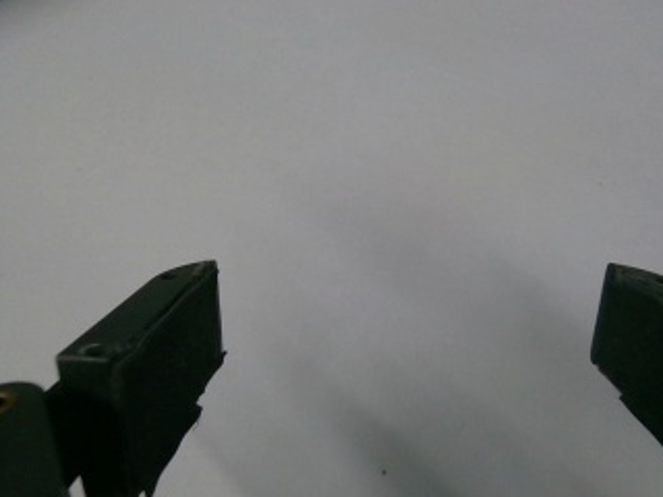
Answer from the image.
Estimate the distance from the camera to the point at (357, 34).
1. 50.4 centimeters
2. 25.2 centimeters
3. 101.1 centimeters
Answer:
2
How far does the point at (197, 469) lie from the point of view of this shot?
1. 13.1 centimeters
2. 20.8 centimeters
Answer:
1
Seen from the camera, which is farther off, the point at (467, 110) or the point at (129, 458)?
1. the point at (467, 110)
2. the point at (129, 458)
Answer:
1
